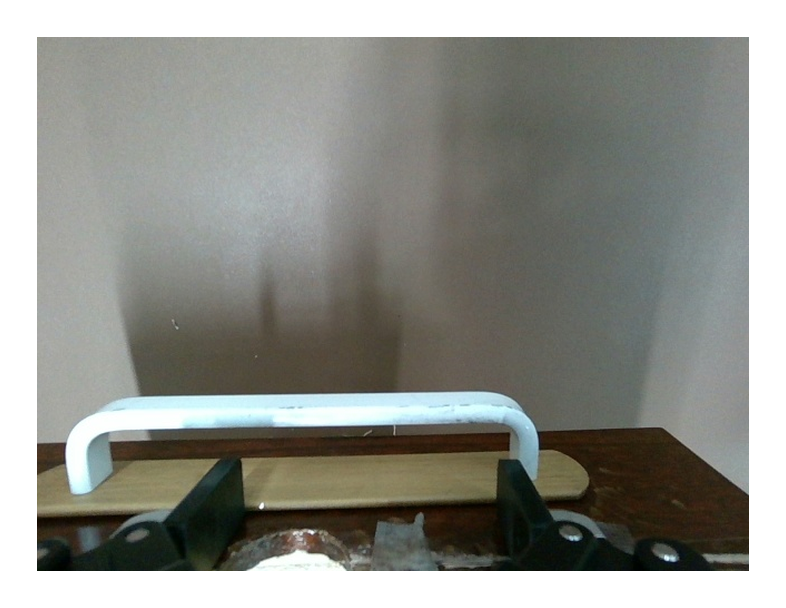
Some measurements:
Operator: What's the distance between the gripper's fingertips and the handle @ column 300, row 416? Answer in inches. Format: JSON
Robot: {"result_in": 1.4}
